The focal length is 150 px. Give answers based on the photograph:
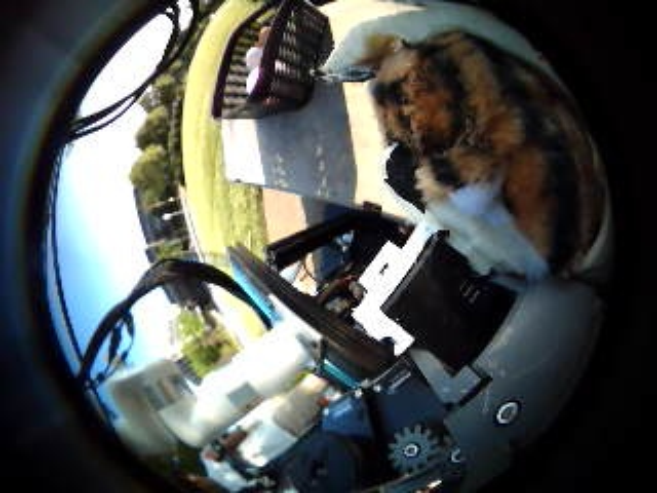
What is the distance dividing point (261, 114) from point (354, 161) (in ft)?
0.911

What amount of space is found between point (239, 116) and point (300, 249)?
0.391 m

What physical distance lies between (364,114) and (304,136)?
0.155 meters

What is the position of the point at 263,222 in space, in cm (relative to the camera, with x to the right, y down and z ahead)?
(-74.3, -23.4, 172.7)

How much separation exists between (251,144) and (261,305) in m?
0.529

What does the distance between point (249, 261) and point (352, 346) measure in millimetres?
290

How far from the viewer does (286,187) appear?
0.434 meters

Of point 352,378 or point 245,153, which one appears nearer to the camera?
point 352,378

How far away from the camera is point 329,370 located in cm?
25.0

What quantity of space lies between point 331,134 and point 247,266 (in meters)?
0.343

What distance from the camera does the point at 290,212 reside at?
1.324 m

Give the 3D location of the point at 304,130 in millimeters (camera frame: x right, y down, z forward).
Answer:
(-53, -264, 313)

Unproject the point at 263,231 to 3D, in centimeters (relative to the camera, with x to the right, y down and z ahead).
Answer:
(-76.0, -14.1, 177.1)

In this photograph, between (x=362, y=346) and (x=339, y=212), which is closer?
(x=362, y=346)

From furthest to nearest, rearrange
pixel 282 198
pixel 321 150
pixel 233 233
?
pixel 233 233 > pixel 282 198 > pixel 321 150

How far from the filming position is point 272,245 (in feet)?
1.083

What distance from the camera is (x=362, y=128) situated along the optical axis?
0.239m

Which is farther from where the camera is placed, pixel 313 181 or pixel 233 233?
pixel 233 233

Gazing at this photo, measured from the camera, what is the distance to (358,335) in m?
0.208

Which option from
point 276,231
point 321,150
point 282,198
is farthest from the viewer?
point 276,231

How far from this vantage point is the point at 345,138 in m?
0.267

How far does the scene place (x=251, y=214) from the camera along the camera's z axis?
5.930ft

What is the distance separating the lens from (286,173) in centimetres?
40.9
